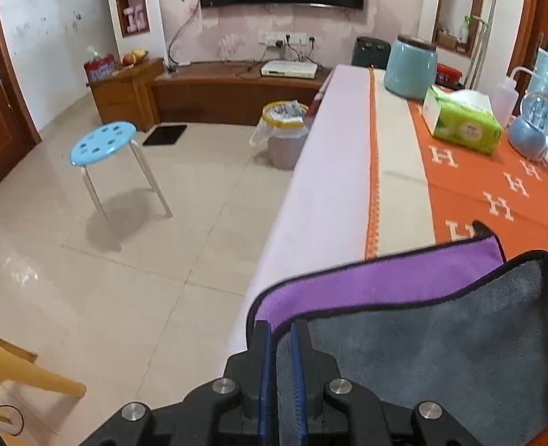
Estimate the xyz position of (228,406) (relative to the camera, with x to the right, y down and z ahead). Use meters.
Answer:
(-0.012, 0.049, 0.066)

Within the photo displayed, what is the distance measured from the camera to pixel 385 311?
213 millimetres

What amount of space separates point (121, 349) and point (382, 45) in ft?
6.769

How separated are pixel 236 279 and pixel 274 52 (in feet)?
5.359

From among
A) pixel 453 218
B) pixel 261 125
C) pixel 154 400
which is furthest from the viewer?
pixel 261 125

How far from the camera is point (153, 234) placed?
4.240 feet

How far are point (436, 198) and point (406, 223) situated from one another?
0.075m

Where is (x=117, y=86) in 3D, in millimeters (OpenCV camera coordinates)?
(-1114, -1017, 1721)

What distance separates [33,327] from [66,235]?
1.791 ft

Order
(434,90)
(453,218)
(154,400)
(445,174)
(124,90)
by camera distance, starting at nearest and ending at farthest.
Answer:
(453,218) < (445,174) < (434,90) < (154,400) < (124,90)

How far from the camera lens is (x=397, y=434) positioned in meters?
0.055

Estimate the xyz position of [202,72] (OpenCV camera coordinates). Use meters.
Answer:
(-0.497, -1.080, 1.831)

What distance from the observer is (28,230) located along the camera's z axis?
1354 millimetres

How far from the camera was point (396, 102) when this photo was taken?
525mm

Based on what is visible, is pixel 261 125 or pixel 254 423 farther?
pixel 261 125

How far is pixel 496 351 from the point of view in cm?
16.9

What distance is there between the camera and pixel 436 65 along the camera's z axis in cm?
49.3

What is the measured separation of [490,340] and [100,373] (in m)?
1.163

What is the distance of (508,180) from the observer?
1.207 feet

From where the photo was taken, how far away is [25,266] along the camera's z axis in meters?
1.173

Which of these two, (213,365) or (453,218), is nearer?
(453,218)

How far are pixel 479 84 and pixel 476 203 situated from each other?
1771mm

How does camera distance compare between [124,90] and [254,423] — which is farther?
[124,90]
